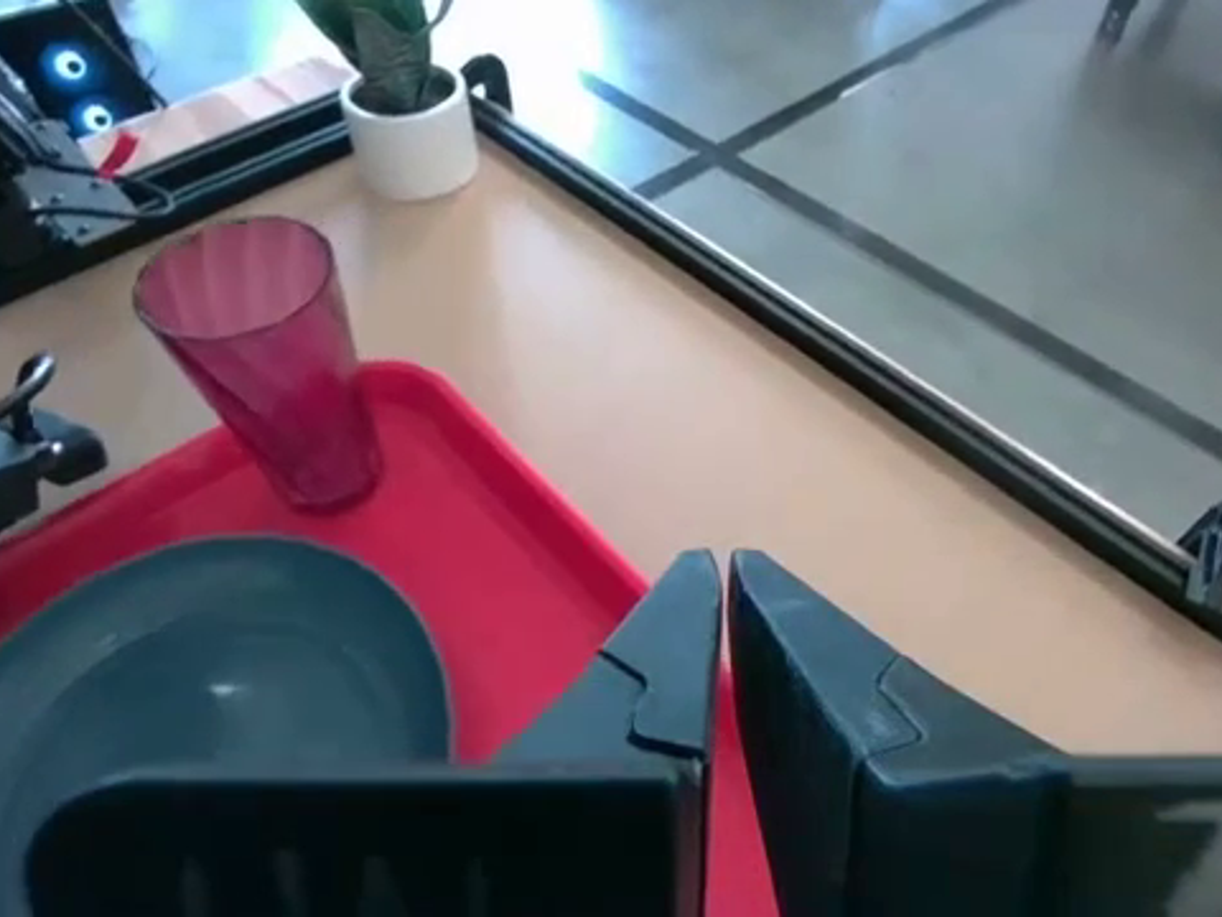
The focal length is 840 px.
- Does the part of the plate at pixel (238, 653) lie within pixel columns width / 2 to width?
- no
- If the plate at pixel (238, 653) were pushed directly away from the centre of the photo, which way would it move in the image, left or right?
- left
